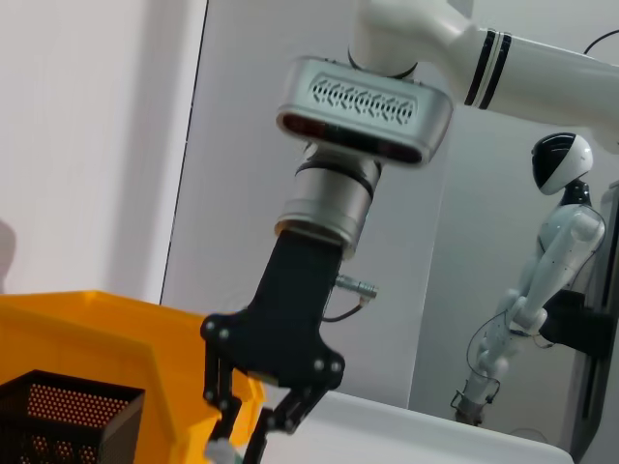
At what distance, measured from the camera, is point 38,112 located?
610mm

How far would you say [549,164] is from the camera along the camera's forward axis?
1868 millimetres

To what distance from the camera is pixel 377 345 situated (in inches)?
33.30

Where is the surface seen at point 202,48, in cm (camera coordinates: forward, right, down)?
(90.6, -15.3, -28.4)

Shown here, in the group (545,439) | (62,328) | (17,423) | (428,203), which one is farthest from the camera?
(545,439)

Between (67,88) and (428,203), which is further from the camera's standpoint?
(428,203)

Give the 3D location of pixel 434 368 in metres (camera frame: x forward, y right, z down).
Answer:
(2.176, 0.484, 0.495)

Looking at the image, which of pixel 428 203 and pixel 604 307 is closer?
pixel 428 203

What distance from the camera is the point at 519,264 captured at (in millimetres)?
2123

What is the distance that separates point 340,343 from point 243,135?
343mm

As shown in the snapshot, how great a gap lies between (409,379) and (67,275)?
476 mm

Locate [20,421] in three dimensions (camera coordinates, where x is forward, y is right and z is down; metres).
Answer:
(0.292, -0.138, 0.092)

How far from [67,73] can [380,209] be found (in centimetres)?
44.1

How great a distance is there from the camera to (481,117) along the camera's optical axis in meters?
2.200

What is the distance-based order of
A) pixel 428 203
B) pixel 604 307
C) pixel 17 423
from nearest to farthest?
pixel 17 423 < pixel 428 203 < pixel 604 307

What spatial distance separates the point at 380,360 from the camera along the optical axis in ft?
2.772

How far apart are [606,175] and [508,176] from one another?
1.075ft

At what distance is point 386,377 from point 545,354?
1.373m

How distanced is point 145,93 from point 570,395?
1.630 metres

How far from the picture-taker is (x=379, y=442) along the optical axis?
2.102ft

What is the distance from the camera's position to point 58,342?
18.10 inches

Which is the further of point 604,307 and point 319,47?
point 604,307

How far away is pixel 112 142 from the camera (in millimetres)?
739
